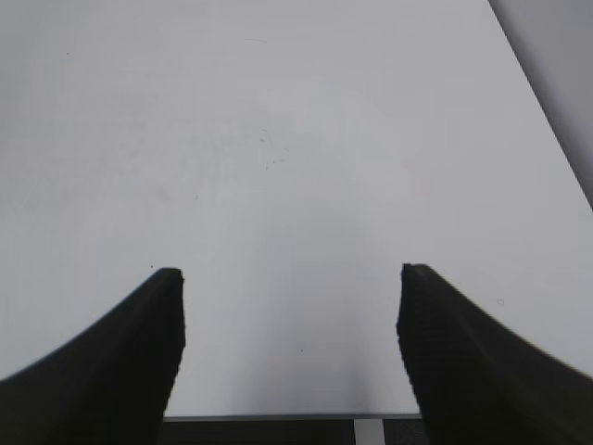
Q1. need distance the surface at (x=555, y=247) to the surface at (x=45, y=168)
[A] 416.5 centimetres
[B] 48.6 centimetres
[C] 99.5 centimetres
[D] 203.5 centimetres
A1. B

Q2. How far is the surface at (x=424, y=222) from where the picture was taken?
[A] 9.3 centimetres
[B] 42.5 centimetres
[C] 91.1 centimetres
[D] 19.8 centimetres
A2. B

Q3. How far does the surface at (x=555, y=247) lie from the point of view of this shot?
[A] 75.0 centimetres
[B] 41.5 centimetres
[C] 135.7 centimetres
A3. B

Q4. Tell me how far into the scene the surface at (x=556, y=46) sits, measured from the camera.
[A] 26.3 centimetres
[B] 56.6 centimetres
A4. B

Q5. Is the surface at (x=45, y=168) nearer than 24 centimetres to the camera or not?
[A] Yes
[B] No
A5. B

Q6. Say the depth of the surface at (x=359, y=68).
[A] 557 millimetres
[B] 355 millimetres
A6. A

